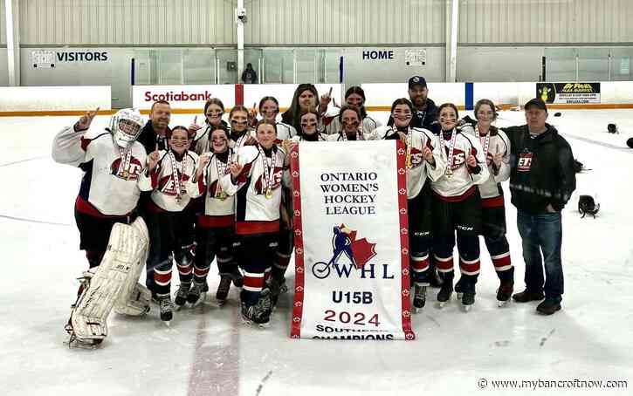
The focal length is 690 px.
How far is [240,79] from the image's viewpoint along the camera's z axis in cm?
1823

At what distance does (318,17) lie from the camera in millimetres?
19266

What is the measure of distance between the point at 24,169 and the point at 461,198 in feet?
21.5

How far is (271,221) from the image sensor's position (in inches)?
151

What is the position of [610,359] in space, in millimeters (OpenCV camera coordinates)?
(1415, 779, 3312)

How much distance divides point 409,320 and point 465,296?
1.99 feet

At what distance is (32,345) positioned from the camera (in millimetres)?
3547

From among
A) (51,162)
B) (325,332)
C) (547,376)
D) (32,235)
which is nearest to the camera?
(547,376)

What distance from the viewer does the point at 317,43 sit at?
63.4 ft

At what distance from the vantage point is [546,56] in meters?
18.9

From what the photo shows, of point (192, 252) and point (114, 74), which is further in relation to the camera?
point (114, 74)

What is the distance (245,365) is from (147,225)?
3.74 feet

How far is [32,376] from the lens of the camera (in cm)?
314

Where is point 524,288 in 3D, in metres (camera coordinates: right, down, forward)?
(1.38, 0.60, 4.57)

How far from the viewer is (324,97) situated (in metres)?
4.78

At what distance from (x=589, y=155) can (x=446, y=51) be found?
10.7 metres

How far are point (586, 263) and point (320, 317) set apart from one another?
2.39 m

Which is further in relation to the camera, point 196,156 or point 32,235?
point 32,235

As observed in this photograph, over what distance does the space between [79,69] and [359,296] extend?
17.3m

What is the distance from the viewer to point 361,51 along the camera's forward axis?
63.9 ft

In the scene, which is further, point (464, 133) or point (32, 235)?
point (32, 235)

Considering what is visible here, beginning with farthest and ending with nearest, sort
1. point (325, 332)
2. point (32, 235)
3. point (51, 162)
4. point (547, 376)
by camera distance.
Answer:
point (51, 162) → point (32, 235) → point (325, 332) → point (547, 376)

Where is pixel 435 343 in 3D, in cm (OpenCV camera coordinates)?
(62, 75, 357)
